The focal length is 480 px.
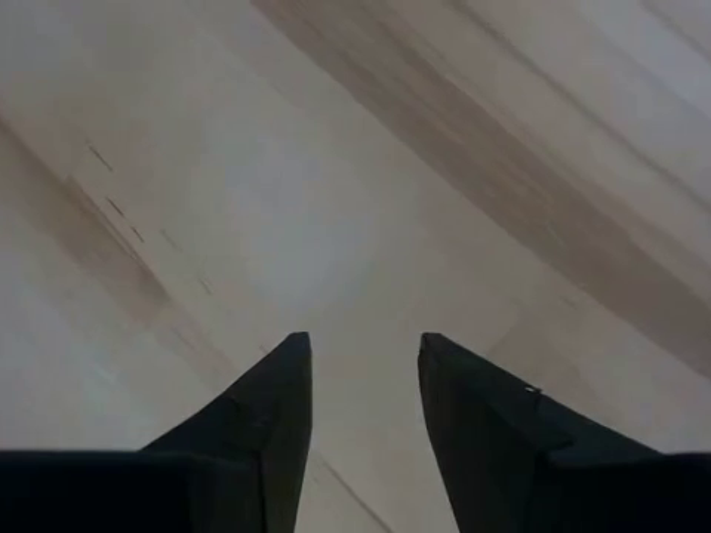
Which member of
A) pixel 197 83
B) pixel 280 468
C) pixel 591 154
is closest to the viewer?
pixel 280 468

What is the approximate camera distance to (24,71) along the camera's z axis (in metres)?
0.208

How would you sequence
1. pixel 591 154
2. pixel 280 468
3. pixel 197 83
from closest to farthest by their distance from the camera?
1. pixel 280 468
2. pixel 591 154
3. pixel 197 83

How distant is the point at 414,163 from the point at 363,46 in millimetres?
50

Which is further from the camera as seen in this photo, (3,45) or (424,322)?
(3,45)

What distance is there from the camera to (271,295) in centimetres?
19.2

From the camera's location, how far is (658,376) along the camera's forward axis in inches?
6.82

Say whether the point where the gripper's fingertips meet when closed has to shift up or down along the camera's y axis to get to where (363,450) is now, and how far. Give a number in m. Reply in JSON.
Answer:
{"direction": "down", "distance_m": 0.052}

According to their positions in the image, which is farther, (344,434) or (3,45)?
(3,45)

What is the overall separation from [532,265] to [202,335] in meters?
0.132

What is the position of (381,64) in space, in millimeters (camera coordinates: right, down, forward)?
(10, -77, 186)

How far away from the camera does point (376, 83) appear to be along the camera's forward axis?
18.6 cm

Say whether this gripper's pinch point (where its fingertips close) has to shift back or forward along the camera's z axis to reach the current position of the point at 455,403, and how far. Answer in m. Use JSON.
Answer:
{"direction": "back", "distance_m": 0.025}

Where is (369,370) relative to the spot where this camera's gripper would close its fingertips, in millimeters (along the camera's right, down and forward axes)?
(2, 21, 78)

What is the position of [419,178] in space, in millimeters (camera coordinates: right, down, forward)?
(24, -33, 184)

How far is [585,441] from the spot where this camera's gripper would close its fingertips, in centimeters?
5.4

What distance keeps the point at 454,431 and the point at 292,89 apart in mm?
151

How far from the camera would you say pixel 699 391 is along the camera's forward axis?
172mm

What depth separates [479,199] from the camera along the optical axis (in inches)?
7.14

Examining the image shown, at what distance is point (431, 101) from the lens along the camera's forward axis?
0.602 feet

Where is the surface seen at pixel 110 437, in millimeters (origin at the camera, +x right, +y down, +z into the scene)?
(-107, 75, 203)

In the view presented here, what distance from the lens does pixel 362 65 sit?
0.187 m

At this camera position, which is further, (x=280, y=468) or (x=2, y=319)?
(x=2, y=319)

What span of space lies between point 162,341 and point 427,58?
0.510 feet

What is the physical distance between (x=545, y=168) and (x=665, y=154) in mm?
39

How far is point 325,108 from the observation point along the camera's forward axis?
189 millimetres

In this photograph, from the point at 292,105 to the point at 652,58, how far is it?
129 millimetres
